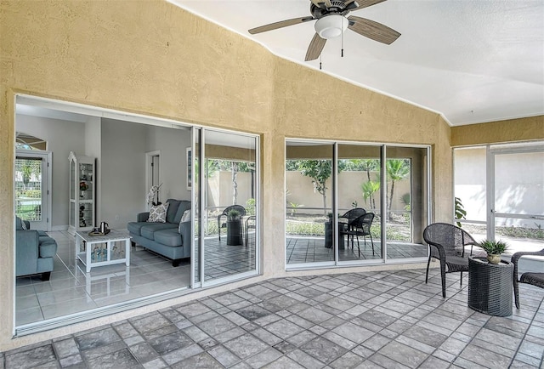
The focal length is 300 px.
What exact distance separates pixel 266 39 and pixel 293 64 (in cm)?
70

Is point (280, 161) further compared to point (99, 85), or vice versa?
point (280, 161)

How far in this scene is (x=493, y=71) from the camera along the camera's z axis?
4020mm

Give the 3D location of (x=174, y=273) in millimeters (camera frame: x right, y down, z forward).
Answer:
(-1497, 1366, 4539)

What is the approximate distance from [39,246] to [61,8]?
10.2 feet

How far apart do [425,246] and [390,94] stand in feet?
9.45

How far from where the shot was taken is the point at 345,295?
153 inches

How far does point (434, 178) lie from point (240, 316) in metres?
4.31

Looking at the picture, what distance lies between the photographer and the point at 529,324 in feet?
10.3

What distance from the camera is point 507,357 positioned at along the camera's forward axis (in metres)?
2.50

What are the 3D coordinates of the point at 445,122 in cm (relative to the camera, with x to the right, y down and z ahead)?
(345, -122, 585)

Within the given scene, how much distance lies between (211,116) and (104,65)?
1269 millimetres

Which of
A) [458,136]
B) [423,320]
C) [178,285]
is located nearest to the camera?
[423,320]

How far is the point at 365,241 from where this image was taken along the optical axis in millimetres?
5289

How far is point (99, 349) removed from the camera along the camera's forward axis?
2.57 metres

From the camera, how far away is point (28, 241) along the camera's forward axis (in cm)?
390

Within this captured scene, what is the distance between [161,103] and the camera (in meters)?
3.35

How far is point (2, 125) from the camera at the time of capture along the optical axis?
2498 millimetres

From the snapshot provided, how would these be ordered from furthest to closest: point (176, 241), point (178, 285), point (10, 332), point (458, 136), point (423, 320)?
point (458, 136)
point (176, 241)
point (178, 285)
point (423, 320)
point (10, 332)

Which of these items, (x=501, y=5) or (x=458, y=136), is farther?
(x=458, y=136)

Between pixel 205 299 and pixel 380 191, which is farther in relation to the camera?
pixel 380 191

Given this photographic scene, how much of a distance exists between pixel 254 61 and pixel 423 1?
2244 mm

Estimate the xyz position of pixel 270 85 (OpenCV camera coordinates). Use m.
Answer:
(-0.02, -1.50, 4.48)
